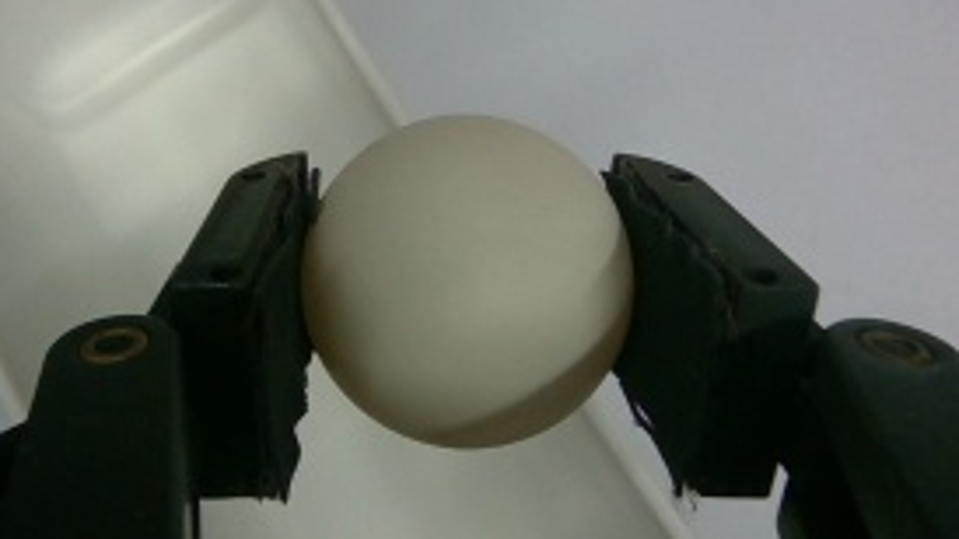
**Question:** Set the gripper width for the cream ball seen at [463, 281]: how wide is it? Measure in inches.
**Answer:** 1.5 inches or so.

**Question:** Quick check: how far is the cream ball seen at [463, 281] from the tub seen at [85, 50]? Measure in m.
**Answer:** Looks like 0.207 meters.

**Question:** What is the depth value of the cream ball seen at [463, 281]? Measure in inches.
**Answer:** Looks like 3.4 inches.

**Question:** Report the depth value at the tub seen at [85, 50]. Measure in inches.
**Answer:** Maybe 9.9 inches.

